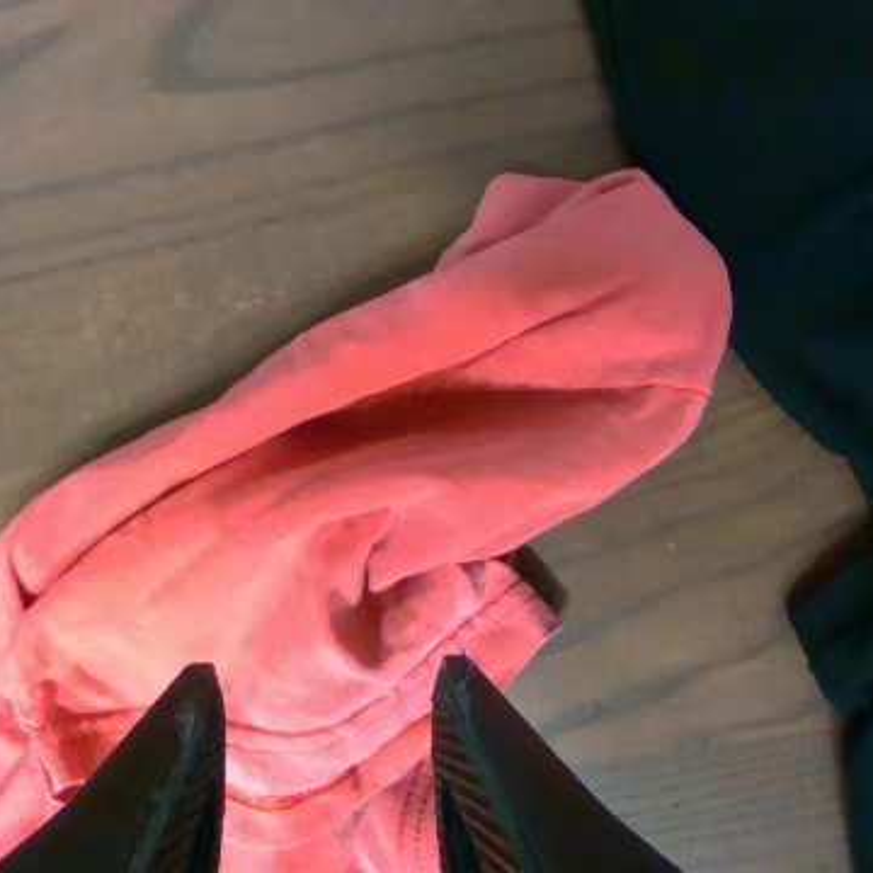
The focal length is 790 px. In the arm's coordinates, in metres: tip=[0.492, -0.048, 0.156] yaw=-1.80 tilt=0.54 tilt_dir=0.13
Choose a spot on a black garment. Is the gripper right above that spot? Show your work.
Black garment: pixel (866, 134)
Spot straight below the gripper: (425, 583)
Offset right in the image ≈ 0.129 m
Offset up in the image ≈ 0.133 m
Image right, in the arm's axes = (cos(yaw), sin(yaw)) = (cos(-1.80), sin(-1.80)) = (-0.227, -0.974)
Image up, in the arm's axes = (-sin(yaw), cos(yaw)) = (0.974, -0.227)
Move = offset right × image right + offset up × image up = 0.129 × (-0.227, -0.974) + 0.133 × (0.974, -0.227) = (0.100, -0.156) m
Goal = tip + move = (0.492, -0.048) + (0.100, -0.156) = (0.592, -0.204) m
Length of the move = √(0.100² + (-0.156)²) = 0.185 m
Lined up (within 0.02 m)? 0.185 ≥ 0.02, so no
